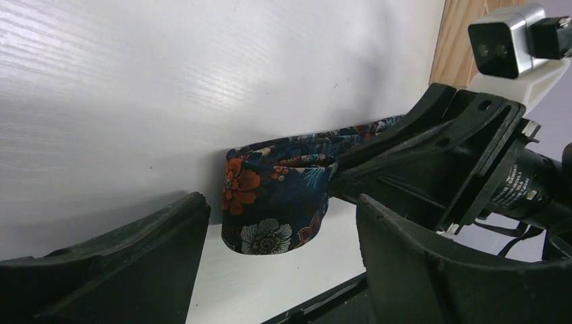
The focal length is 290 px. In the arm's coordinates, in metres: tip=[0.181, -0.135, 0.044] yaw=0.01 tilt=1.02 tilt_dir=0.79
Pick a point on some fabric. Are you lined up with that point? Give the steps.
Fabric: at (280, 170)
Going straight down, the gripper lands at: (280, 197)
Offset right in the picture ≈ -0.003 m
Offset up in the picture ≈ 0.016 m
Picture right, in the arm's axes = (cos(yaw), sin(yaw)) = (cos(0.01), sin(0.01)) = (1.000, 0.010)
Picture up, in the arm's axes = (-sin(yaw), cos(yaw)) = (-0.010, 1.000)
Move = offset right × picture right + offset up × picture up = -0.003 × (1.000, 0.010) + 0.016 × (-0.010, 1.000) = (-0.003, 0.016) m
Target = tip + move = (0.181, -0.135) + (-0.003, 0.016) = (0.178, -0.119) m
Distance to move = √((-0.003)² + 0.016²) = 0.016 m
Lined up (within 0.02 m)? 0.016 < 0.02, so yes
